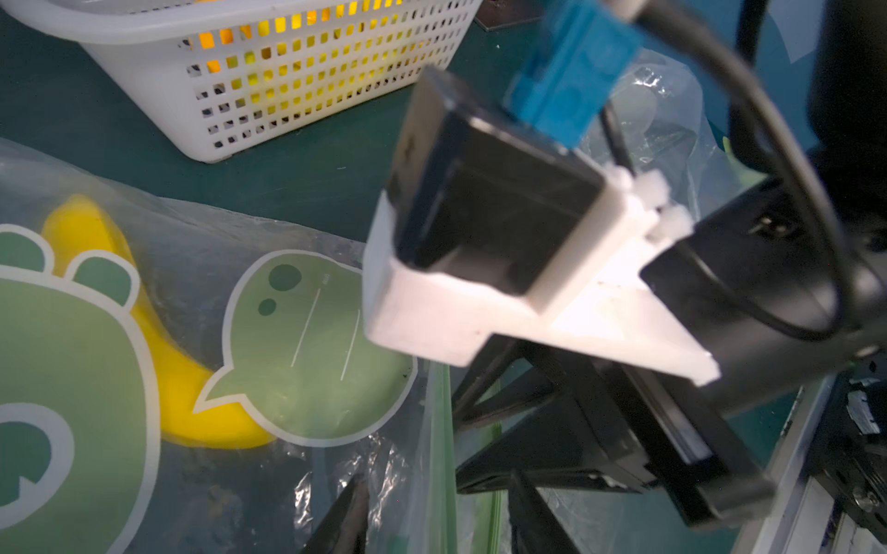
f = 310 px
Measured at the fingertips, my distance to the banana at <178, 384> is 0.128 m.
